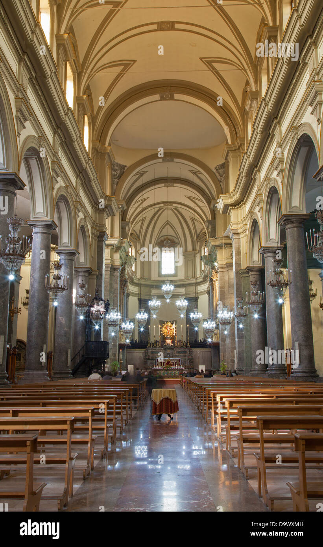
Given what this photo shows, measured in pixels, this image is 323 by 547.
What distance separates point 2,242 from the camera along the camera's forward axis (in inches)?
349

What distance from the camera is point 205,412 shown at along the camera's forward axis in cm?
1096

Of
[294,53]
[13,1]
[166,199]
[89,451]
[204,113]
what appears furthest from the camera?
[166,199]

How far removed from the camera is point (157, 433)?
7.87m

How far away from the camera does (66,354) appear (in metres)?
15.3

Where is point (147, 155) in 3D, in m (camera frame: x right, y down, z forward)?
(-0.88, -7.32, 28.09)

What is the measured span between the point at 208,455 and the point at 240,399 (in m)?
0.84

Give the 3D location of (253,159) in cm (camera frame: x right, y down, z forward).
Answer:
(337, -419, 1664)

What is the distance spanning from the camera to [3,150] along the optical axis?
30.6 ft

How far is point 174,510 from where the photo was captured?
11.8ft

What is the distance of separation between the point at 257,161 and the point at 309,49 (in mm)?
6558

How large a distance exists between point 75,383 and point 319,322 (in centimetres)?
1363

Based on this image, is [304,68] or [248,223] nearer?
[304,68]

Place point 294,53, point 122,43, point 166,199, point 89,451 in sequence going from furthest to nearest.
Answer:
point 166,199 > point 122,43 > point 294,53 > point 89,451

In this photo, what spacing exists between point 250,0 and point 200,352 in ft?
85.0

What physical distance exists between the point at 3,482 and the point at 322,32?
9952 mm

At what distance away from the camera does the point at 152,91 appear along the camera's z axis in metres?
21.2

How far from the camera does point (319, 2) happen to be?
29.7ft

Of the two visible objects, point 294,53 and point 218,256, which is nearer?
point 294,53

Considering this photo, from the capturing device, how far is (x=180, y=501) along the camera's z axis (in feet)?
12.6

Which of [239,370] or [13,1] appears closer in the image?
[13,1]

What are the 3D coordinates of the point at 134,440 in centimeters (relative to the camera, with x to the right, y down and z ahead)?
(-42, 262, 709)

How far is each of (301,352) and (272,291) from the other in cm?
393
